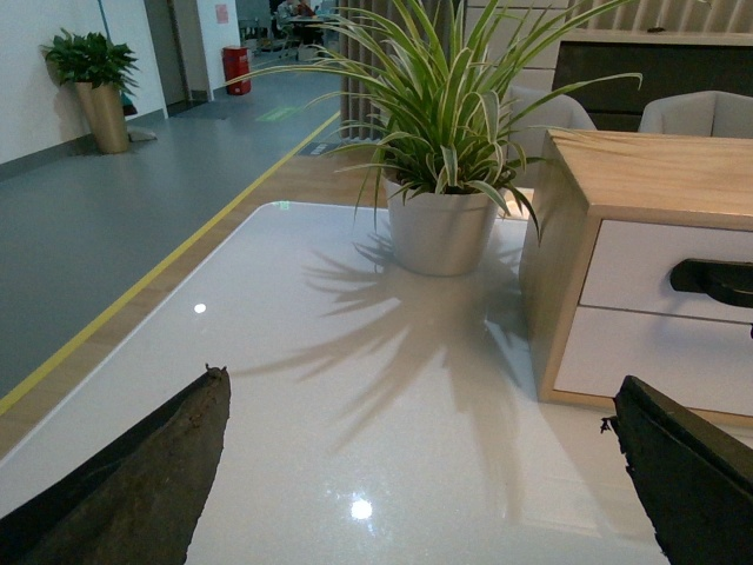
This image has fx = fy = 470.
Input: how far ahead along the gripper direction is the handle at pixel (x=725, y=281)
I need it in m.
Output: 0.220 m from the fingertips.
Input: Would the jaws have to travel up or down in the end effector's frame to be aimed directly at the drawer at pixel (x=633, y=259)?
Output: Move the gripper down.
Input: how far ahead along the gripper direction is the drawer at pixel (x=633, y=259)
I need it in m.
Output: 0.251 m from the fingertips.
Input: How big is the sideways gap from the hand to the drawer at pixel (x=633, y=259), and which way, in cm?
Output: 19.4 cm to the right, approximately.
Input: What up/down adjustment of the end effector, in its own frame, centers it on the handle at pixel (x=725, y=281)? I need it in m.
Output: You'd move 0.096 m down.
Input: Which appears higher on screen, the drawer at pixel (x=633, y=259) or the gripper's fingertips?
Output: In the image, the drawer at pixel (x=633, y=259) appears higher than the gripper's fingertips.
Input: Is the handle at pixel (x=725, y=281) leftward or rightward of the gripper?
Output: Should be right.
